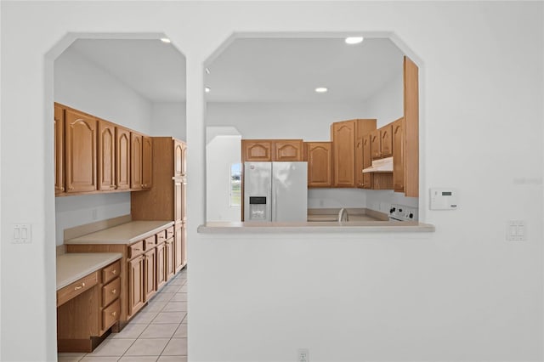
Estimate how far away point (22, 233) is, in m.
2.000
